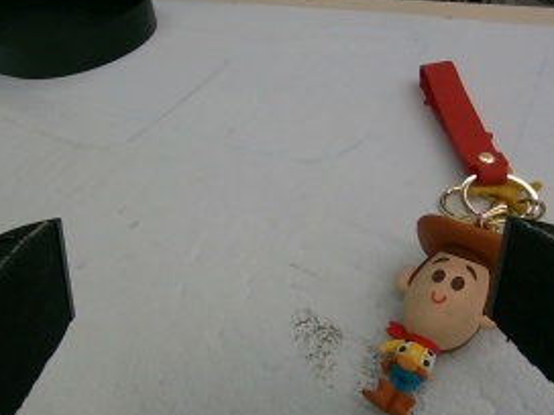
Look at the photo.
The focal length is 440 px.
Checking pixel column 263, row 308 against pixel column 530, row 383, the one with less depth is pixel column 530, row 383.
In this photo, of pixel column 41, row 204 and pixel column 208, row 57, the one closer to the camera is pixel column 41, row 204.
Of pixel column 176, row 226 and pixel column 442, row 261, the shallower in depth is pixel column 442, row 261.
